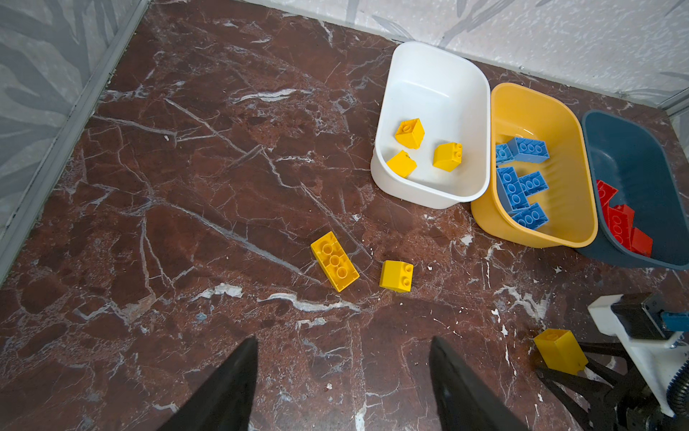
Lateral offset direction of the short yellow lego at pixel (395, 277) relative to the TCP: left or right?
right

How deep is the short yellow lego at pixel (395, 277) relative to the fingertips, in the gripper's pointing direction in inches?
6.9 in

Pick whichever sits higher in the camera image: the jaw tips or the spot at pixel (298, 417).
the jaw tips

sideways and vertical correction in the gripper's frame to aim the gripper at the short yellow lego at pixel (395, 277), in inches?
right by 2.7 in and down by 4.5 in

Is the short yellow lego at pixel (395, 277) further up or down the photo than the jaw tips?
up

